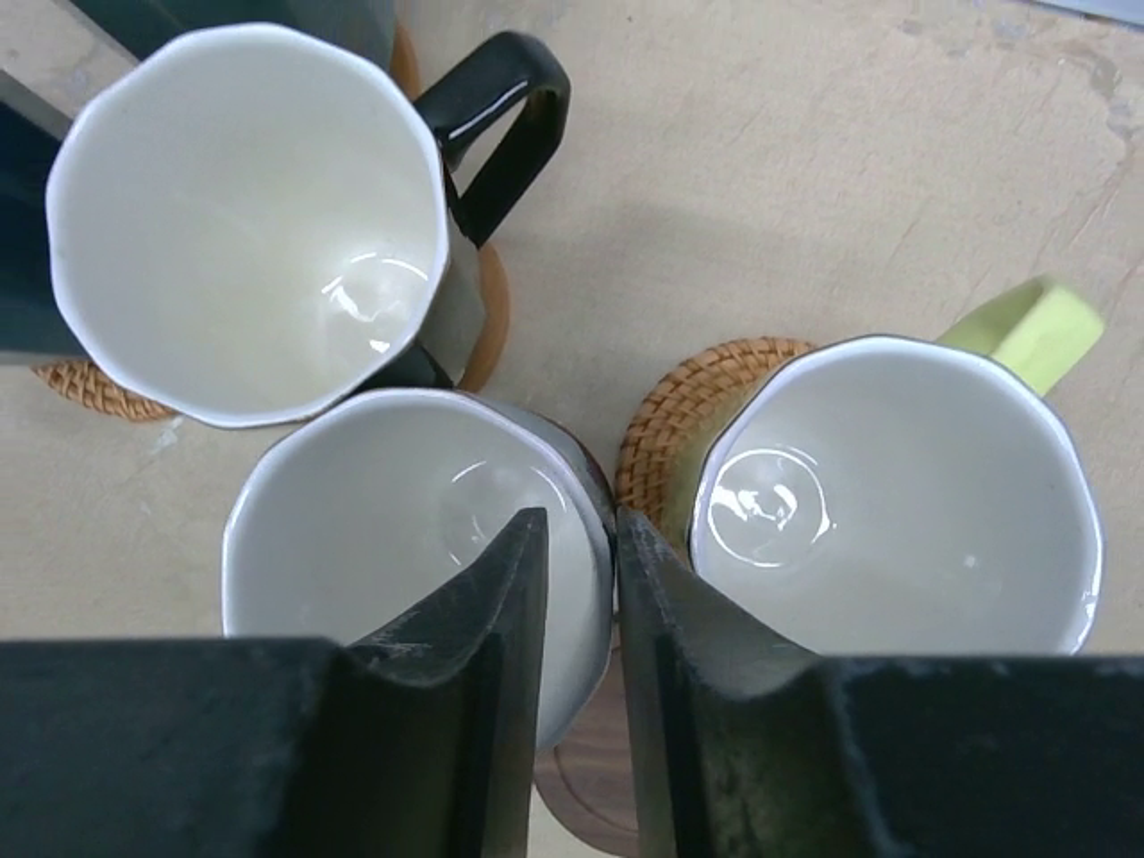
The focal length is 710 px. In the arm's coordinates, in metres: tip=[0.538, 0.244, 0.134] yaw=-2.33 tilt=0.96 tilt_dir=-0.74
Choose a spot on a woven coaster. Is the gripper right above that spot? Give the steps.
Woven coaster: at (689, 420)
Going straight down, the gripper lands at: (588, 514)
Gap right in the image ~ 0.037 m
Gap up in the image ~ 0.034 m
Image right, in the arm's axes = (cos(yaw), sin(yaw)) = (cos(-2.33), sin(-2.33)) = (-0.688, -0.725)
Image up, in the arm's axes = (-sin(yaw), cos(yaw)) = (0.725, -0.688)
Move = gap right * image right + gap up * image up = 0.037 * (-0.688, -0.725) + 0.034 * (0.725, -0.688) = (-0.001, -0.050) m
Target = tip + move = (0.538, 0.244) + (-0.001, -0.050) = (0.537, 0.194) m
Length of the move = sqrt((-0.001)**2 + (-0.050)**2) = 0.050 m
Lined up (within 0.02 m)? 0.050 >= 0.02, so no
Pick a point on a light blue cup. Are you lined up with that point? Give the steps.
Light blue cup: at (385, 537)
Going straight down, the gripper lands at: (588, 514)
Gap right in the image ~ -0.048 m
Gap up in the image ~ -0.004 m
Image right, in the arm's axes = (cos(yaw), sin(yaw)) = (cos(-2.33), sin(-2.33)) = (-0.688, -0.725)
Image up, in the arm's axes = (-sin(yaw), cos(yaw)) = (0.725, -0.688)
Move = gap right * image right + gap up * image up = -0.048 * (-0.688, -0.725) + (-0.004) * (0.725, -0.688) = (0.030, 0.038) m
Target = tip + move = (0.538, 0.244) + (0.030, 0.038) = (0.568, 0.282) m
Length of the move = sqrt(0.030**2 + 0.038**2) = 0.048 m
Lined up (within 0.02 m)? 0.048 >= 0.02, so no
